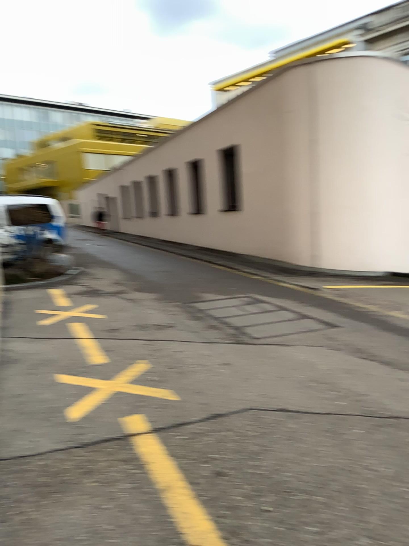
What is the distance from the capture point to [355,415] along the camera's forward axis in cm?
317

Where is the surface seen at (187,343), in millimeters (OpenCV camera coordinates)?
(-176, 831, 4910)

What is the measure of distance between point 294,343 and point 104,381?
2.05 meters

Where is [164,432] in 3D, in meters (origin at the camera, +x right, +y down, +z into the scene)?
(-0.26, 1.11, 3.01)

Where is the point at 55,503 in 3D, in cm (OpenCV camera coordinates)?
(-75, 120, 228)

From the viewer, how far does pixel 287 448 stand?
2779 millimetres

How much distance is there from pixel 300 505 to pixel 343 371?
194 cm

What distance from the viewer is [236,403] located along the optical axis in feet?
11.3

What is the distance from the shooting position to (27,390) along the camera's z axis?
371 cm

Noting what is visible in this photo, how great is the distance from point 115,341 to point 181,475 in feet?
8.68

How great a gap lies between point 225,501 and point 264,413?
1.01 m

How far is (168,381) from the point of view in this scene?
3.87 metres

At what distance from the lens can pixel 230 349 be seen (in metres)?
4.67

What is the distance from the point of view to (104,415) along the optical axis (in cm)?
325

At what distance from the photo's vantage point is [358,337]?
4938 millimetres

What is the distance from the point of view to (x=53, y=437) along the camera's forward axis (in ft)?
9.70

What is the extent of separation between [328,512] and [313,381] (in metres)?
1.64
